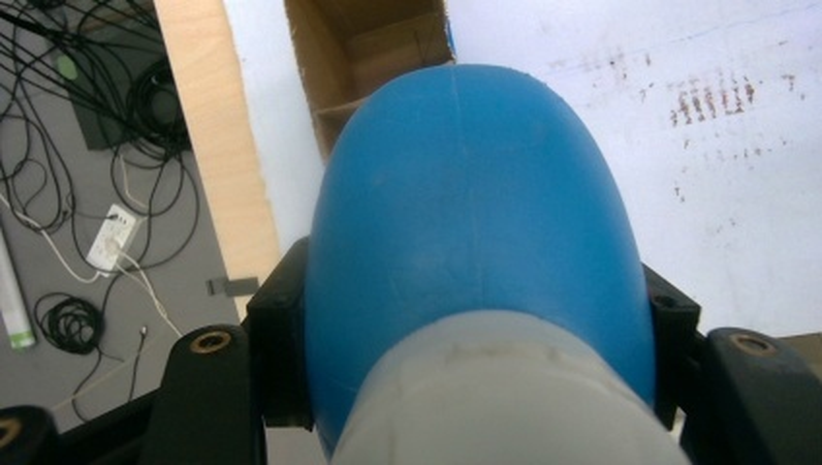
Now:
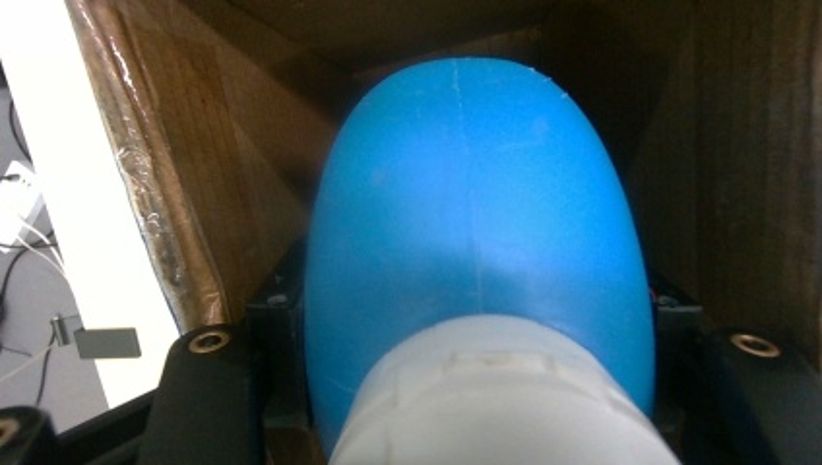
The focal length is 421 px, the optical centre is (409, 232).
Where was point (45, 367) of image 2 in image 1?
[135, 370]
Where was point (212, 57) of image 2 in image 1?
[335, 137]
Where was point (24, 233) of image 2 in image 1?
[120, 260]
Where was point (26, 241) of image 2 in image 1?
[122, 266]
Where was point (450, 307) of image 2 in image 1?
moved
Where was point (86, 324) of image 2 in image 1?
[230, 277]
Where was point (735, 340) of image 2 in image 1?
on the gripper
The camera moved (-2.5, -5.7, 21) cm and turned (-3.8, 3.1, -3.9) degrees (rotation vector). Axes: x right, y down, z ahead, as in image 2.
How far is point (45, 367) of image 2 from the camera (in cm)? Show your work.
Match in image 1: (135, 370)
Lens distortion: small
With the camera's turn undone = (135, 370) rotated by (3.8, -3.1, 3.9) degrees = (99, 324)
Parallax in x = 99 − 45 = 54 px
Pixels from centre = 99 − 409 = -310 px
Depth = (focal length × move right − pixels from centre × move ahead) / parallax = (421 × (-2.5) − (-310) × 21) / 54 = (-1052.5 − (-6510)) / 54 = 5457.5 / 54 = 101.1 cm
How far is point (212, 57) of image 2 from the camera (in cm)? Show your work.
Match in image 1: (335, 137)
Lens distortion: small
With the camera's turn undone = (335, 137) rotated by (3.8, -3.1, 3.9) degrees = (318, 100)
Parallax in x = 318 − 212 = 106 px
Pixels from centre = 318 − 409 = -91 px
Depth = (focal length × move right − pixels from centre × move ahead) / parallax = (421 × (-2.5) − (-91) × 21) / 106 = (-1052.5 − (-1911)) / 106 = 858.5 / 106 = 8.1 cm
